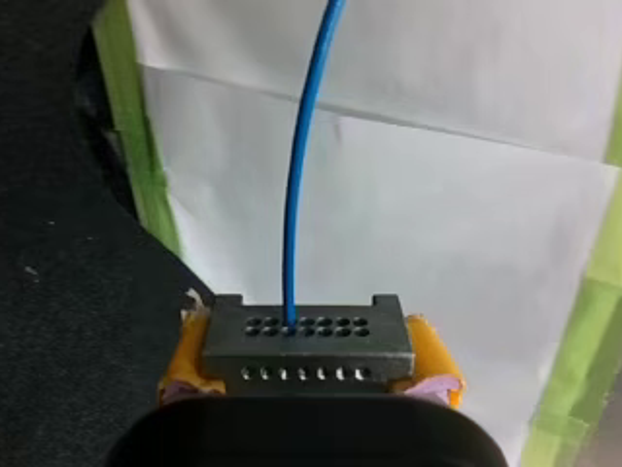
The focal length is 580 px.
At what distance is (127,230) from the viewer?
59.3 cm

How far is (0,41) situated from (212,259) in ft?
0.878

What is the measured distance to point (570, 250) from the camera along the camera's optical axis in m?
0.396

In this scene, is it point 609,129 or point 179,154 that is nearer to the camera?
point 609,129

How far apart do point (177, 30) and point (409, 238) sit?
25.0 centimetres

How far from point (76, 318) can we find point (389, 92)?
336 millimetres

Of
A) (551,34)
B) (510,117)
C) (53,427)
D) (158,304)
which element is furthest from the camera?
(158,304)

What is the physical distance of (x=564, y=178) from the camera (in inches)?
14.80

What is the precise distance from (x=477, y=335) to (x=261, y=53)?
0.278 meters

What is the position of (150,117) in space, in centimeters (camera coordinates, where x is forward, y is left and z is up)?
(53.6, 14.7, 10.6)

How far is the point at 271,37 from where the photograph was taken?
43.9cm

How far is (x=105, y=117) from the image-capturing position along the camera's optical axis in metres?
0.565

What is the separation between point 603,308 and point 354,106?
221mm

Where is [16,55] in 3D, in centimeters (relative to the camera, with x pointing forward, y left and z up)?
(51.4, 25.8, 15.6)

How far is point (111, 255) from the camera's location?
0.567 meters

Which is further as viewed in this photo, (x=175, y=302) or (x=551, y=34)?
(x=175, y=302)

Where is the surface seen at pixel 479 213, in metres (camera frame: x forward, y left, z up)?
(0.419, -0.119, 0.014)

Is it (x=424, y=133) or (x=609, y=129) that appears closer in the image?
(x=609, y=129)

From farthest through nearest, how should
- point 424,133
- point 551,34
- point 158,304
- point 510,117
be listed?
point 158,304
point 424,133
point 510,117
point 551,34

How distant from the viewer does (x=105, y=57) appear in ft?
1.740

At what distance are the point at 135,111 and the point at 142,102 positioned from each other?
1.6 centimetres

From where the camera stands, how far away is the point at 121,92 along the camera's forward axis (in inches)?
21.26

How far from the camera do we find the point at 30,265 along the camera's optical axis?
514mm
